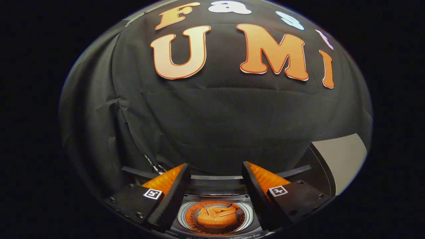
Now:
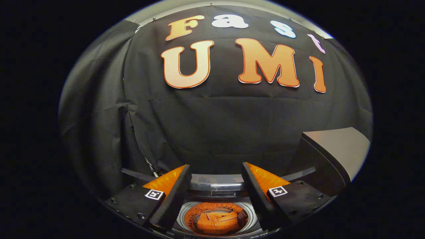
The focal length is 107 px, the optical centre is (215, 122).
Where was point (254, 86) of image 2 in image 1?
[258, 77]
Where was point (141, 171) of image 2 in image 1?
[141, 167]
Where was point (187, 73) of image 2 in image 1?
[180, 62]
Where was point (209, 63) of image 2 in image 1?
[205, 50]
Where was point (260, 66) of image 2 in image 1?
[266, 54]
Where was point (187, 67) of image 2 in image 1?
[179, 56]
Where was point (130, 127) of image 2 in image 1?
[124, 124]
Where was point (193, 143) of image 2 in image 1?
[190, 137]
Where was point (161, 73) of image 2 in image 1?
[152, 63]
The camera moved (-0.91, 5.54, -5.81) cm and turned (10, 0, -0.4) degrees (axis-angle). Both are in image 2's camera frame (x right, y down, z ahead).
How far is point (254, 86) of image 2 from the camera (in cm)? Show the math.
Match in image 1: (258, 77)
Lens distortion: too large to triangulate
Estimated depth ≈ 49.8 cm
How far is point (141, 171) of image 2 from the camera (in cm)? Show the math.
Match in image 1: (141, 167)
Lens distortion: too large to triangulate
Estimated depth ≈ 60.5 cm
